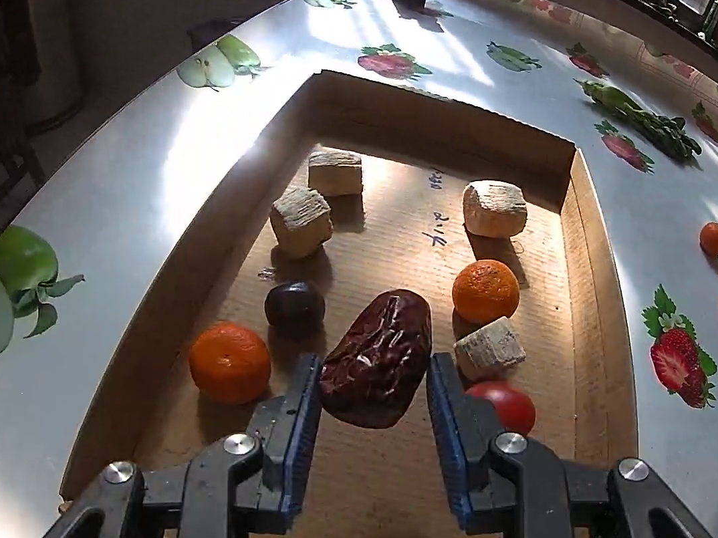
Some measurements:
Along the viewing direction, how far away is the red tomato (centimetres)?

around 14.8 centimeters

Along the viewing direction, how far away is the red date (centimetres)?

around 10.7 centimeters

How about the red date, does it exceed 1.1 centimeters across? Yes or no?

yes

